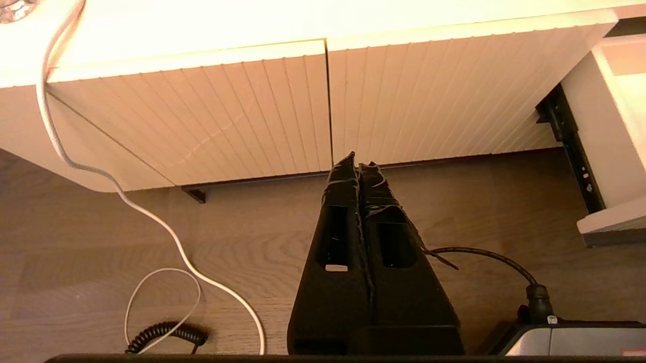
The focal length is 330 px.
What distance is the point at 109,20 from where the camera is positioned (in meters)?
0.381

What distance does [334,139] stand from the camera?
22.22 inches

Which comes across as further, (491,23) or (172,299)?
(172,299)

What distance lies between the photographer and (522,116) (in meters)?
0.546

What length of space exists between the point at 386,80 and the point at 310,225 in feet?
1.803

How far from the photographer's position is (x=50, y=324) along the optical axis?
2.755 ft

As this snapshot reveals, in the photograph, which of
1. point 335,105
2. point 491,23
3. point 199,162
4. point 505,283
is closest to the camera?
point 491,23

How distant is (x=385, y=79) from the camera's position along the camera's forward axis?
42.0 centimetres

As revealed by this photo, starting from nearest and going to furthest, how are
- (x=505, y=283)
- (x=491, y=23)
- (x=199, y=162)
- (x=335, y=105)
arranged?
(x=491, y=23)
(x=335, y=105)
(x=199, y=162)
(x=505, y=283)

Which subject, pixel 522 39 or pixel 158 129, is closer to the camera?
pixel 522 39

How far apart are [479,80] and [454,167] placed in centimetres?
52.2

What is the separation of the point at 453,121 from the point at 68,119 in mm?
569

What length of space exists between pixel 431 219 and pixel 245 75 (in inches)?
26.50

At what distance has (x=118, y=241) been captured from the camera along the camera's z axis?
0.909m

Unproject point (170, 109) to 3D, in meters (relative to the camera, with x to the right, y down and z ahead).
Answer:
(-0.204, -0.101, 0.441)

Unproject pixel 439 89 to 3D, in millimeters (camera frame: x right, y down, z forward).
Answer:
(161, -131, 449)

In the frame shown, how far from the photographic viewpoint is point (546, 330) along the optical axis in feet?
1.654

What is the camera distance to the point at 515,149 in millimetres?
691

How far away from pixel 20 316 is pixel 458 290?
112.5cm

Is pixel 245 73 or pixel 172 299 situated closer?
pixel 245 73

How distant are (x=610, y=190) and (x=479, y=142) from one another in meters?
0.229

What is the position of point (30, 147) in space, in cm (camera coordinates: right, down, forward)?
(-44.1, -5.6, 49.3)

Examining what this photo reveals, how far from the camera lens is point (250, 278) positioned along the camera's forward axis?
2.805 feet
